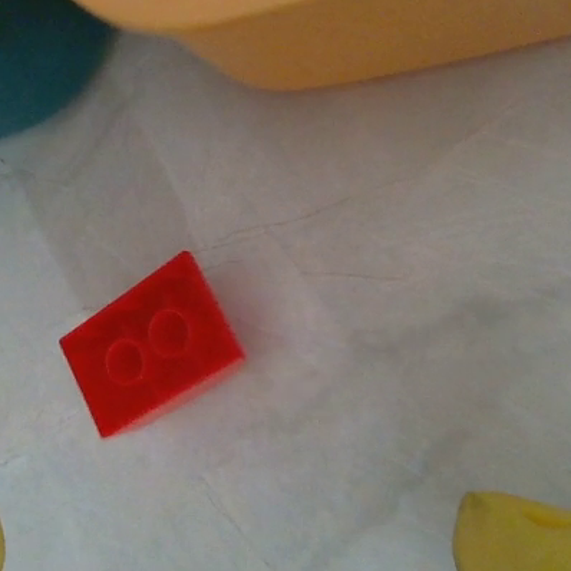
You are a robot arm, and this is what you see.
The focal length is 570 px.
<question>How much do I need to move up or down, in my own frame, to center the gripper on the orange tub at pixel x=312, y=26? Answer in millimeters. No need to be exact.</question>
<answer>Should be 74 mm up.</answer>
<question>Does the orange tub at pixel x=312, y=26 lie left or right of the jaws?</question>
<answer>Right, no doubt.</answer>
